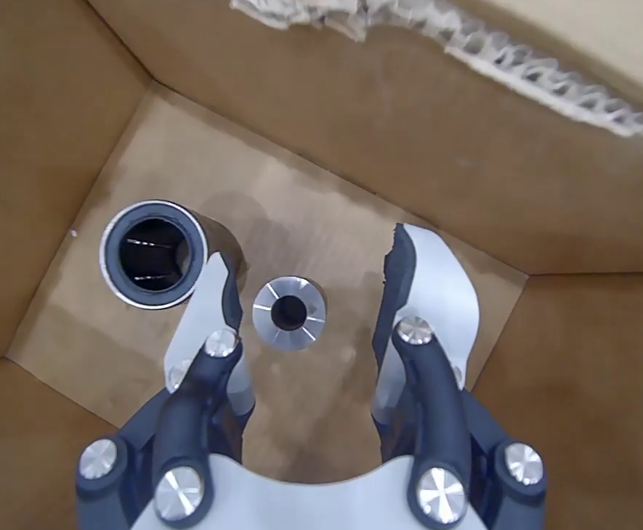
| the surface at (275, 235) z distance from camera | 8.9 inches |
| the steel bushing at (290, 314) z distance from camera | 7.1 inches |
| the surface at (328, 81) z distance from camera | 4.9 inches |
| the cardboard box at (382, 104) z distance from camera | 4.8 inches |
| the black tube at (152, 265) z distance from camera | 7.0 inches |
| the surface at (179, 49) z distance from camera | 6.4 inches |
